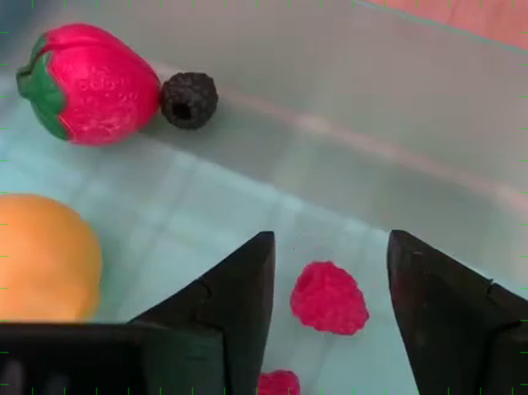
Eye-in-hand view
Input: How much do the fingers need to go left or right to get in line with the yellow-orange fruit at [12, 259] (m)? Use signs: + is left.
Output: 0.091
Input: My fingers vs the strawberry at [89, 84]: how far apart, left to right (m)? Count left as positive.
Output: 0.083
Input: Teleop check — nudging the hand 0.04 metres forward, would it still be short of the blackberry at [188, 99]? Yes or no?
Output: Yes
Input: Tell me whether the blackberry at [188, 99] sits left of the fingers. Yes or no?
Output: Yes
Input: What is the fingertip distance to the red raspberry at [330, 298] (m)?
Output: 0.030
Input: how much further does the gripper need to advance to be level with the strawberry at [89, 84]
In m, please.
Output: 0.043
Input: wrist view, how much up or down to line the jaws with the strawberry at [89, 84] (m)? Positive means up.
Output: 0.040
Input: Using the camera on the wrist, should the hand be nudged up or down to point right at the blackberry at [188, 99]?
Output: up
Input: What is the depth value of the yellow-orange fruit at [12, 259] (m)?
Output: 0.110
